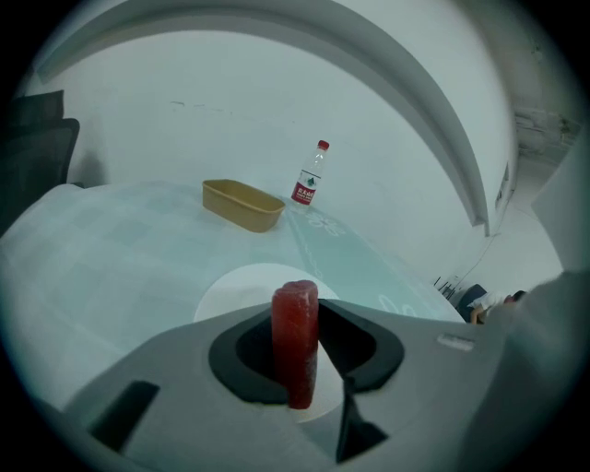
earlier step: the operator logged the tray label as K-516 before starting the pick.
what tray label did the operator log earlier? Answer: K-516
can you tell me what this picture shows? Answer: a gripper holds a red elongated item over a table with a pale cloth, with a tan container and a clear bottle with a red cap near a white wall.
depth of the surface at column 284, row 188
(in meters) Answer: 0.551 metres
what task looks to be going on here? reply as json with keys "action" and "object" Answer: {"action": "holding or moving with a gripper", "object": "red elongated item"}
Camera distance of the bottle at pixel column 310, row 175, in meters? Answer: 0.387 metres
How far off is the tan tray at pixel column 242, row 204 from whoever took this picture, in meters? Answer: 0.224 metres
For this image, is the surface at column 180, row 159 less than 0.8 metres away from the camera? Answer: yes
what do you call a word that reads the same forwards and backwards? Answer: a palindrome
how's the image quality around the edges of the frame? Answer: the edges are dark and heavily curved, like a fisheye lens view.
